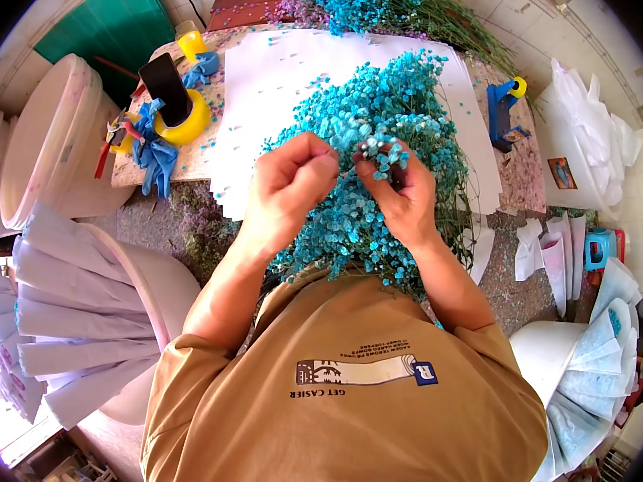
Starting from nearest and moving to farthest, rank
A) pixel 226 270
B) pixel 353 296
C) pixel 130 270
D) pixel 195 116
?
pixel 226 270 < pixel 353 296 < pixel 195 116 < pixel 130 270

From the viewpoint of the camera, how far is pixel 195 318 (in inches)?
10.99

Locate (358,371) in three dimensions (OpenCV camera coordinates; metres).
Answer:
(0.035, 0.124, 0.212)

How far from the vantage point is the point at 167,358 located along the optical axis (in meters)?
0.26

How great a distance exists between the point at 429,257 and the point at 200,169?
463 millimetres

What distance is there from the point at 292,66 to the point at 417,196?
448mm

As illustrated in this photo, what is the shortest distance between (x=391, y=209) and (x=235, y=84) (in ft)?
1.52

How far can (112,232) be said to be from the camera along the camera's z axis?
107.7 centimetres

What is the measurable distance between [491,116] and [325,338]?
68.9cm

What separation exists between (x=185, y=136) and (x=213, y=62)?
0.23 meters

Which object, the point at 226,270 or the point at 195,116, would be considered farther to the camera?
the point at 195,116

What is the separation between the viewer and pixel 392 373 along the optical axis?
20.6 centimetres

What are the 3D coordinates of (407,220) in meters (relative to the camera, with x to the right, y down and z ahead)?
(0.090, -0.022, 0.247)

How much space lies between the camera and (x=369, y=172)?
9.75 inches

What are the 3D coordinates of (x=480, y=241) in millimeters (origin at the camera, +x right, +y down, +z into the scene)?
(834, -8, 1106)

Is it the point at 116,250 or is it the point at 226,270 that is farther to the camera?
the point at 116,250

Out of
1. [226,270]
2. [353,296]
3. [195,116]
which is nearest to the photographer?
[226,270]

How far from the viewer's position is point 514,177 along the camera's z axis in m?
0.50

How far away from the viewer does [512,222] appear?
1194 millimetres

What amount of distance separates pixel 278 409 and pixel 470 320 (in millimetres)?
295

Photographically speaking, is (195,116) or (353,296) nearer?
(353,296)

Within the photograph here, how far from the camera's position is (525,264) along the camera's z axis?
1132 mm

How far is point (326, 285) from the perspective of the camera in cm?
34.6
